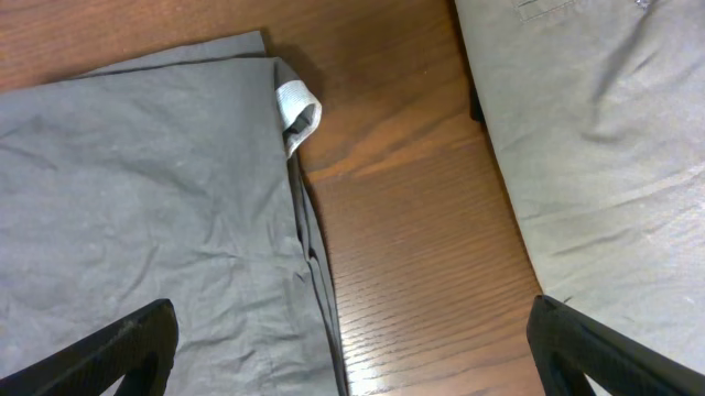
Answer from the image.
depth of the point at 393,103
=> 268 millimeters
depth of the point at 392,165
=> 268 millimeters
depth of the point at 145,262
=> 271 millimeters
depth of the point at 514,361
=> 267 millimeters
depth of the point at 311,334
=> 269 millimeters
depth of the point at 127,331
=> 79 millimeters
